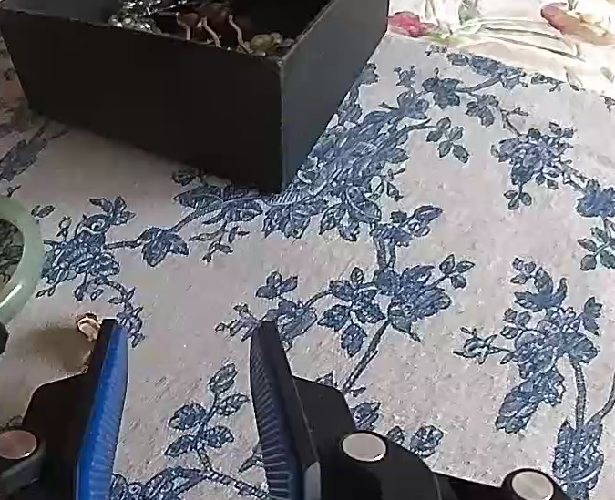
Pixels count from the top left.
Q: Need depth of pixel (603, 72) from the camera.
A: Pixel (603, 72) sits about 30.5 inches away.
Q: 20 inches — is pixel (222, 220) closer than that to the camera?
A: Yes
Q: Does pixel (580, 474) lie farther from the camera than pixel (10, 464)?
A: Yes
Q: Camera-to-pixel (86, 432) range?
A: About 3.1 inches.
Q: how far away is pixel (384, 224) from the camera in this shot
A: Approximately 7.6 inches.
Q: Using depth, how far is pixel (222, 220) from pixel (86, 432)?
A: Somewhere around 4.7 inches.
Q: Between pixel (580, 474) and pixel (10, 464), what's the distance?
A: It comes to 5.7 inches.
